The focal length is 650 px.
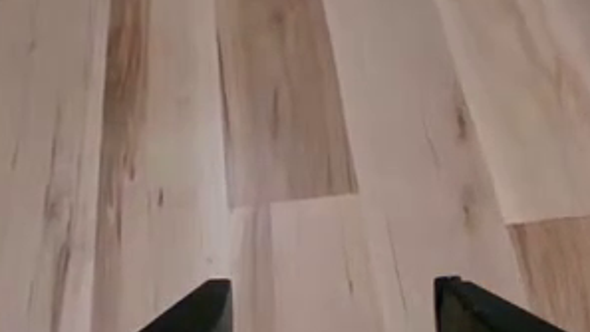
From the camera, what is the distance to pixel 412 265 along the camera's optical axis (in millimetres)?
200

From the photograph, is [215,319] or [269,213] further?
[269,213]

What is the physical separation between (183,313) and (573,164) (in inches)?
6.60

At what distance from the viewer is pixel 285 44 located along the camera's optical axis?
254mm

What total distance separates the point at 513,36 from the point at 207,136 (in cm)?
12.2

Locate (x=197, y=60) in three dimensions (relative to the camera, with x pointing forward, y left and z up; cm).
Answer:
(25.2, 3.8, 4.1)

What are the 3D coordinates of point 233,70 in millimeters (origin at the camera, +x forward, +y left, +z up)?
(249, 24, 36)

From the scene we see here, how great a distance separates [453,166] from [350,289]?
0.186 feet

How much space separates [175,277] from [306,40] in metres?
0.108

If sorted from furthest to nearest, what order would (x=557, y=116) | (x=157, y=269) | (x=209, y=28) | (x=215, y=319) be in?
(x=209, y=28)
(x=557, y=116)
(x=157, y=269)
(x=215, y=319)

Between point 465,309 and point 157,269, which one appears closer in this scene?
point 465,309

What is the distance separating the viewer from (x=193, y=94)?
0.797 ft

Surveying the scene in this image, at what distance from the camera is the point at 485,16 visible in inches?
10.08

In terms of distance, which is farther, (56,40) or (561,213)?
(56,40)

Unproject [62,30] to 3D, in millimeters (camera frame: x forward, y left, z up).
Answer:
(266, 96, 55)

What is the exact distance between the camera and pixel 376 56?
0.815 ft

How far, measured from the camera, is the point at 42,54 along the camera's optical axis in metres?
0.259

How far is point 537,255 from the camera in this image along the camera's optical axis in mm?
199

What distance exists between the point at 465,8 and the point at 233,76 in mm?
96

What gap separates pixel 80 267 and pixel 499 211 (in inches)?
5.37

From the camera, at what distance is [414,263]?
0.200 meters

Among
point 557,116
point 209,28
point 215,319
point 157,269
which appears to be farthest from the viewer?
point 209,28

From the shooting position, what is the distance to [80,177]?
225 mm
